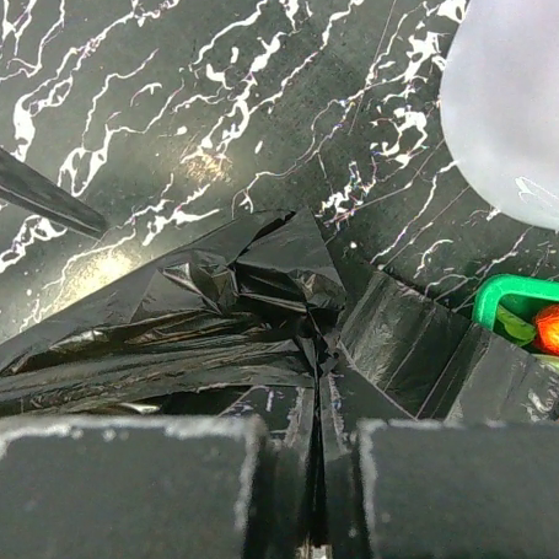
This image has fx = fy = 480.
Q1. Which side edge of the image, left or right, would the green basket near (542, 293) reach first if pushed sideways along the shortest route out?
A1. right

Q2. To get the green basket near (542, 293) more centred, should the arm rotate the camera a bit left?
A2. no

